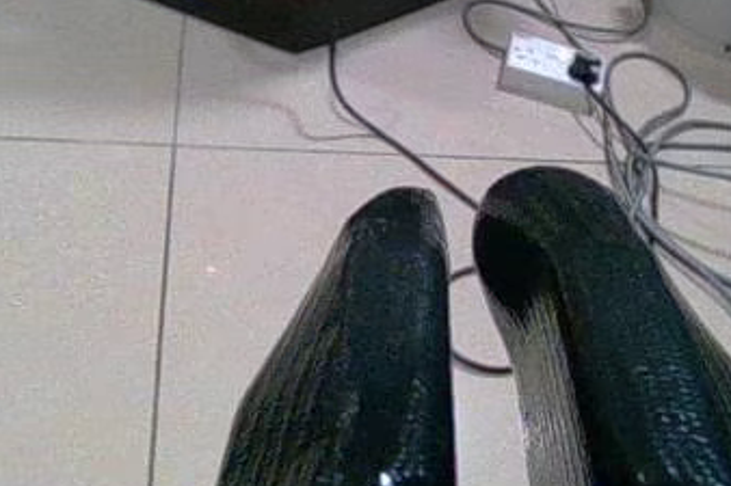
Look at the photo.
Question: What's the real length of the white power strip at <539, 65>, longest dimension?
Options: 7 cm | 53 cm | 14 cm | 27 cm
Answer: 14 cm

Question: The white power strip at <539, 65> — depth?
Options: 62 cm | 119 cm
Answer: 119 cm

